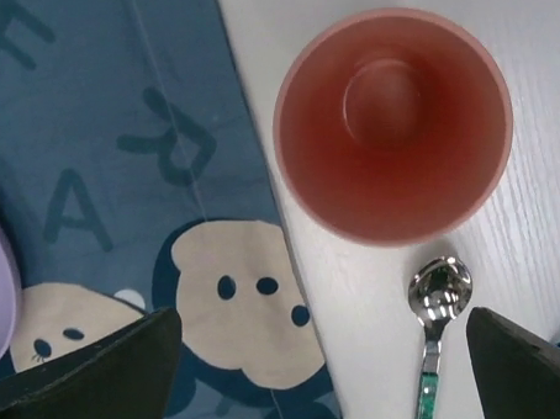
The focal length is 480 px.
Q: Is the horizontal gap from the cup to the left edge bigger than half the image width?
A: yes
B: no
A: A
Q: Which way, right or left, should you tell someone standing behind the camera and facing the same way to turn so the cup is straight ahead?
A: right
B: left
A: A
